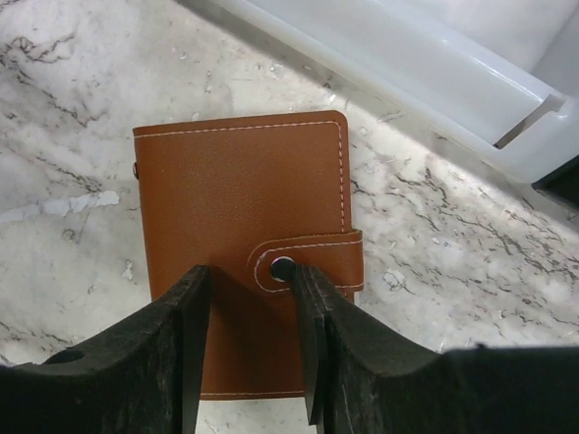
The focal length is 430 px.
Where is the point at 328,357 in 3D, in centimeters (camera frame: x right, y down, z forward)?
(0.8, 2.8, 8.6)

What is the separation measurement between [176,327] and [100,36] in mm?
127

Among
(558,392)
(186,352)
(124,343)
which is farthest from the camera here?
(186,352)

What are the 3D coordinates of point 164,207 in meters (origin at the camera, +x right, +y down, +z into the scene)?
(-0.045, -0.003, 0.152)

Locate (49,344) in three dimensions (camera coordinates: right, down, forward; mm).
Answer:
(-109, 58, 187)

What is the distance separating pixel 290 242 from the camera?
0.149 metres

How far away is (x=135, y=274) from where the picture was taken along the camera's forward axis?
17.7cm

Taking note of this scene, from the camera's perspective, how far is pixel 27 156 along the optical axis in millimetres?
175

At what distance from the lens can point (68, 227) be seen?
0.582 ft

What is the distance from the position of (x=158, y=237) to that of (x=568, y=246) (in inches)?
5.89

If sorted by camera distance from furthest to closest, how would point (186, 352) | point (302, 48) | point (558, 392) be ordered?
point (302, 48), point (186, 352), point (558, 392)

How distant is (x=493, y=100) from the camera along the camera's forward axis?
0.116 m

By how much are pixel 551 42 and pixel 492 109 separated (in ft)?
0.182

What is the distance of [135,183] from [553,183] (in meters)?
0.146

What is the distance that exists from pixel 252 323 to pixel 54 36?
138mm

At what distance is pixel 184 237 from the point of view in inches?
6.00

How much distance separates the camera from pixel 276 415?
7.08 inches

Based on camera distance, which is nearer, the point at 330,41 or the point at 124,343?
the point at 124,343

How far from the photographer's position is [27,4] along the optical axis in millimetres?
165

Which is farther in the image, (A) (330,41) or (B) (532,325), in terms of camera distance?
(B) (532,325)

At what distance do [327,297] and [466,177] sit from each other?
3.17 inches

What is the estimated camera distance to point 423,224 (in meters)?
0.162

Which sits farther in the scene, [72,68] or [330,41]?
[72,68]
